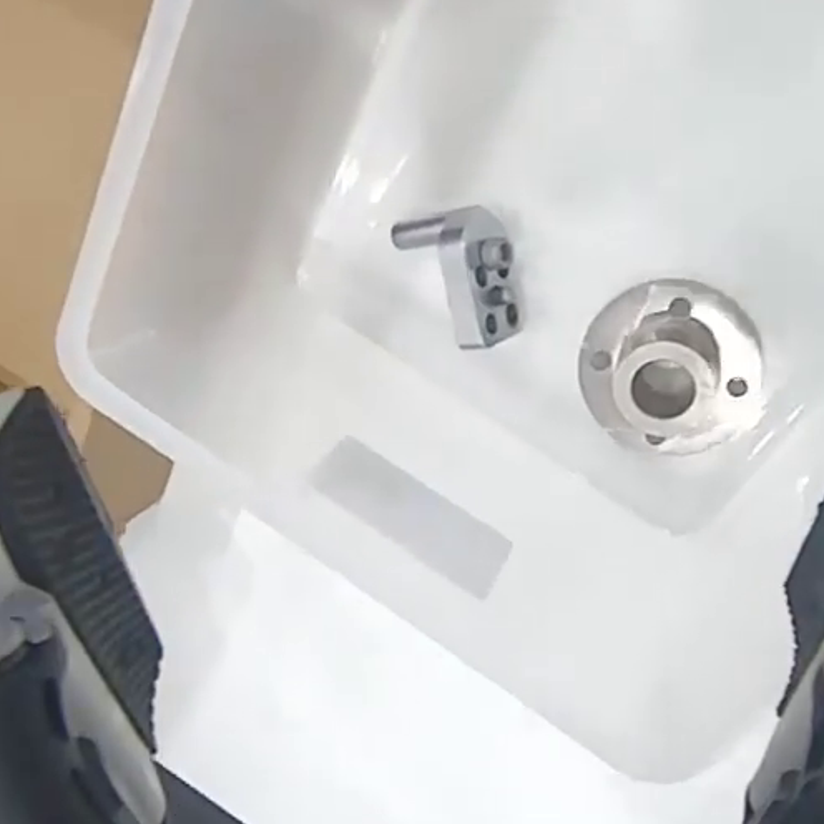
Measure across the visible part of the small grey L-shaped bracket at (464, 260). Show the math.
Real size ≈ 4.6 cm
Endpoints: (435, 214), (513, 336)
Apparent size = √((513 - 435)² + (336 - 214)²) = 145 px
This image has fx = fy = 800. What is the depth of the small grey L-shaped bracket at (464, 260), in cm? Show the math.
Depth = focal length · real size / apparent size = 800 · 4.6 / 145 = 25.4 cm
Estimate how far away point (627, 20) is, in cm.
21.8
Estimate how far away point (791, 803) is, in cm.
7.4
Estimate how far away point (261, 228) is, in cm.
26.7
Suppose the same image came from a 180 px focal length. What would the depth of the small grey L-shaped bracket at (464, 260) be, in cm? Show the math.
Depth = focal length · real size / apparent size = 180 · 4.6 / 145 = 5.7 cm
